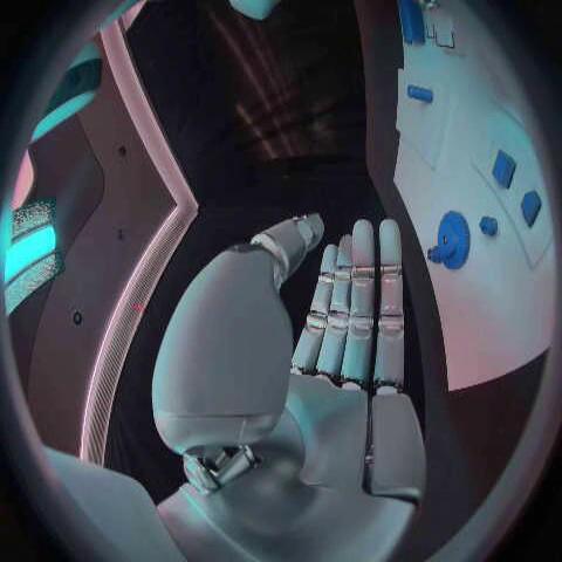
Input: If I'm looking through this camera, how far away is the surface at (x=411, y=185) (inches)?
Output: approx. 9.2 in
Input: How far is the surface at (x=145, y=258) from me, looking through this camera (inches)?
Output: approx. 43.1 in
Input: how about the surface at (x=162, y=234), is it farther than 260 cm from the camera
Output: no
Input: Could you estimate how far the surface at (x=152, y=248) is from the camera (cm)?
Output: approx. 115.6 cm
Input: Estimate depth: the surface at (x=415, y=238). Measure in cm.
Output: approx. 25.7 cm
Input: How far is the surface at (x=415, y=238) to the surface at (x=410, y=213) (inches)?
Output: approx. 1.8 in
